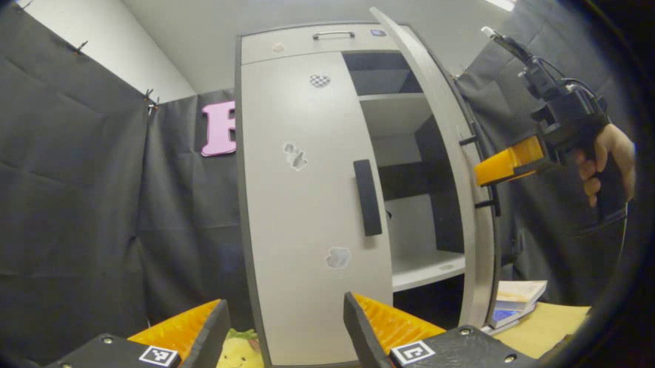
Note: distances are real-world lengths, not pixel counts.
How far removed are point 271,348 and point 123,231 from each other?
824 mm

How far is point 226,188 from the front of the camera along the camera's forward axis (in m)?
1.02

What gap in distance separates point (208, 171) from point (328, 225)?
832 mm

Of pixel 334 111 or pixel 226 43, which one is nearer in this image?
pixel 334 111

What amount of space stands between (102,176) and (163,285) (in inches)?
25.18

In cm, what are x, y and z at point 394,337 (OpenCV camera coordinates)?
(3.7, 8.3, 8.9)

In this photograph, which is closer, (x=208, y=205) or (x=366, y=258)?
(x=366, y=258)

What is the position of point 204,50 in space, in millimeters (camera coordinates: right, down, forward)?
(-1219, -1632, 1880)

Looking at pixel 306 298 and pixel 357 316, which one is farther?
pixel 306 298

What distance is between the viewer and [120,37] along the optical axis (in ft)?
2.89

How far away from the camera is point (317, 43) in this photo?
538mm

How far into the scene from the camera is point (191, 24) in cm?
141.4

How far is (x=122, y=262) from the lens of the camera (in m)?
0.64

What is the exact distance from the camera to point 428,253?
2.320 ft

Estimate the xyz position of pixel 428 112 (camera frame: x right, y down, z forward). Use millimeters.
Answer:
(288, -220, 593)

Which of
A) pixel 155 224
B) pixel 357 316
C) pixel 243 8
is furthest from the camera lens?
pixel 243 8

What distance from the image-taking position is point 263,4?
1.45m

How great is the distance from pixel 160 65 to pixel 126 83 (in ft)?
3.76

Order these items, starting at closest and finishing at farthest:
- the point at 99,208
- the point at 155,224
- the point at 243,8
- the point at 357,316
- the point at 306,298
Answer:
1. the point at 357,316
2. the point at 306,298
3. the point at 99,208
4. the point at 155,224
5. the point at 243,8

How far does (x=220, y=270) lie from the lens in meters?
0.93

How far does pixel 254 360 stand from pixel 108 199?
0.87 meters

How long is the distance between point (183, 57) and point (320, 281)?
8.964ft

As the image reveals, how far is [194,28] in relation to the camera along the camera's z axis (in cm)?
149.0
